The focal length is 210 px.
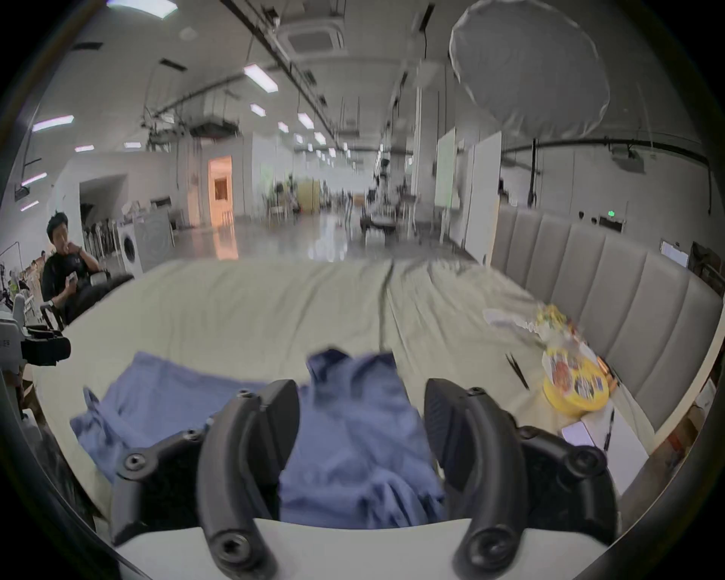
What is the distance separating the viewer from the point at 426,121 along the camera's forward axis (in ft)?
14.808

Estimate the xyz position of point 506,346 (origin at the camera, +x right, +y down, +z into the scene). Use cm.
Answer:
(36.5, 14.1, 45.3)

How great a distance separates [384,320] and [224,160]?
26.729ft

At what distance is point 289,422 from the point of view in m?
0.071

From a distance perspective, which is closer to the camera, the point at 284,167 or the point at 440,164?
the point at 440,164

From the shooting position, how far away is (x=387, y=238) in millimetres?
3875

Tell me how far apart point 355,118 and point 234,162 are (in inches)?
174.66

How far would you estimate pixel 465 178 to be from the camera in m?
3.120

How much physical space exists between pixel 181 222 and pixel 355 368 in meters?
8.350

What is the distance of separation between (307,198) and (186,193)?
4379 millimetres

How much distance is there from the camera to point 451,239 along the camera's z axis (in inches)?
154.57

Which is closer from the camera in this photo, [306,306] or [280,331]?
[280,331]

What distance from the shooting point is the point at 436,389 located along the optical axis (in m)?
0.076

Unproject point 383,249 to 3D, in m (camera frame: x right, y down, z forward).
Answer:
(0.329, -0.638, 3.289)

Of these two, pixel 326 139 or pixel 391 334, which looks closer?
pixel 391 334

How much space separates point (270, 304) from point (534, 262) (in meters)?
0.994

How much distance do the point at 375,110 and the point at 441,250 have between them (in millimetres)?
6294

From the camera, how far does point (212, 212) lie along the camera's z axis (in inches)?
235.65

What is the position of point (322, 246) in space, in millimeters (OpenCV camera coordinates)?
(-660, -718, 3447)

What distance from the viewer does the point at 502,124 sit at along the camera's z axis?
5.054m

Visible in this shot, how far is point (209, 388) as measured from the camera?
30.4cm

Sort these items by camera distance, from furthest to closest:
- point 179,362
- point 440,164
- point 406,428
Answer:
point 440,164, point 179,362, point 406,428

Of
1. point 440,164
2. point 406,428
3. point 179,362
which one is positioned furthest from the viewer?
point 440,164
